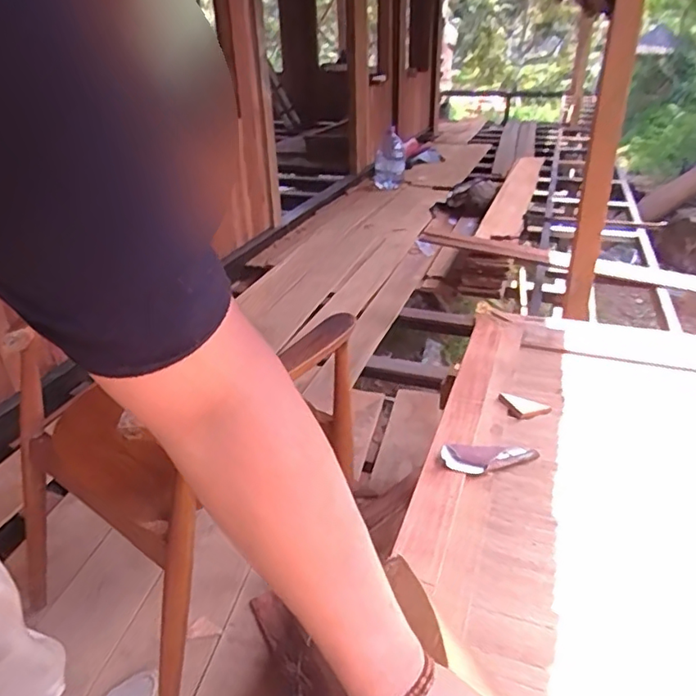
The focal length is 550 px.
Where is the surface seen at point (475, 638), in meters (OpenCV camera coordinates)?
(0.146, 0.333, 0.632)

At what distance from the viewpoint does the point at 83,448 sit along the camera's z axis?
1.00 m

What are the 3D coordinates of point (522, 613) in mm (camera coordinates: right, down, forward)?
(206, 314, 652)

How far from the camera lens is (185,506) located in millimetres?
838

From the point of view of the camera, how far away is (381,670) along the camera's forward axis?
13.62 inches

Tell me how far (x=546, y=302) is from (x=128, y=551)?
2.12 meters

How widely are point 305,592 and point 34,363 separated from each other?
964 mm

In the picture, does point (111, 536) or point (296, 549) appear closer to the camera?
point (296, 549)

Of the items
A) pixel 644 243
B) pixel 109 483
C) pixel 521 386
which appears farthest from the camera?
pixel 644 243

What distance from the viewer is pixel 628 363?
1.12 meters

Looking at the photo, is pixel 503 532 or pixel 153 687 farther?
pixel 153 687

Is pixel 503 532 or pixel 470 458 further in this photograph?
pixel 470 458

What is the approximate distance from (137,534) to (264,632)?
42.5cm

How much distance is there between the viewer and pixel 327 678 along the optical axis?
1056 mm

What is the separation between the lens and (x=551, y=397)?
1.03 metres

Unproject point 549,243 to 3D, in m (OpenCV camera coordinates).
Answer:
(0.952, -0.492, 2.600)

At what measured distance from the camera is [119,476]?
3.205ft

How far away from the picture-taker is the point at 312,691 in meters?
1.05

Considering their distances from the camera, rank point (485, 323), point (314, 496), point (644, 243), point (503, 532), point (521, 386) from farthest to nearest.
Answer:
point (644, 243)
point (485, 323)
point (521, 386)
point (503, 532)
point (314, 496)

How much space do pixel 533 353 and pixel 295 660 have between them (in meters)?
0.80

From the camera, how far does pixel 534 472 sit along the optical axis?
0.87m

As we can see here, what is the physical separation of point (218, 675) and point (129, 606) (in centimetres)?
32.3

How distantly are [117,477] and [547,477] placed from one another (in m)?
0.73
